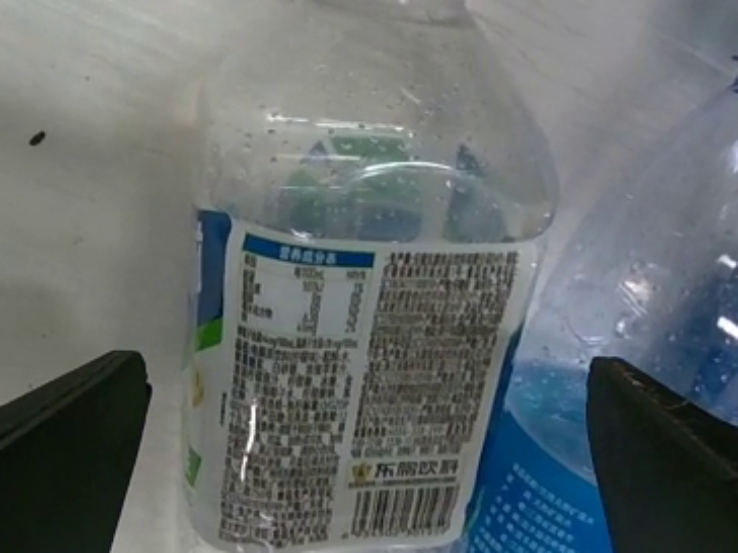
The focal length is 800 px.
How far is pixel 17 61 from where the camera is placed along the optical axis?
161mm

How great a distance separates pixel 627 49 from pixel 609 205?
0.038 metres

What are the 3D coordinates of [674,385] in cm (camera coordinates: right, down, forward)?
(7.3, 2.6, 18.8)

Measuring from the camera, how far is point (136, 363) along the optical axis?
0.148 metres

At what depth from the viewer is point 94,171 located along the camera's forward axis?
17.5 centimetres

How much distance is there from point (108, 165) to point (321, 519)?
3.49 inches

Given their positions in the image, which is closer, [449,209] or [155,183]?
[449,209]

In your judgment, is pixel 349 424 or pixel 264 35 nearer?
pixel 349 424

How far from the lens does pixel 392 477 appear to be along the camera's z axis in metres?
0.154

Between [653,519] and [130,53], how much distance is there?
132 mm

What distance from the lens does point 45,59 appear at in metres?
0.162

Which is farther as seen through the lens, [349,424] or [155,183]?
[155,183]

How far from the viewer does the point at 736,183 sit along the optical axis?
180 mm

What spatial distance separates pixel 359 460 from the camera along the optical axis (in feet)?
0.493

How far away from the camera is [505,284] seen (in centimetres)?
13.9

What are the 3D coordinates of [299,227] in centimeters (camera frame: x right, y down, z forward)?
(-1.1, -0.8, 12.5)

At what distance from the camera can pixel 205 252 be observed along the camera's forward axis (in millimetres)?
135

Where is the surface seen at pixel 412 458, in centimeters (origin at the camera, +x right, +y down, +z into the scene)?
(0.8, 3.5, 15.3)

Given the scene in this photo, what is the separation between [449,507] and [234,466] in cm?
4.5

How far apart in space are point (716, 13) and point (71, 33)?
0.151 meters

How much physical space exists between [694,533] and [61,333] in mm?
149

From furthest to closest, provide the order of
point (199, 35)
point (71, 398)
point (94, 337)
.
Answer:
point (94, 337) → point (199, 35) → point (71, 398)

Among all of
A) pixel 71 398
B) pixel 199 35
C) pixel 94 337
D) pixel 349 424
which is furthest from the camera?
pixel 94 337
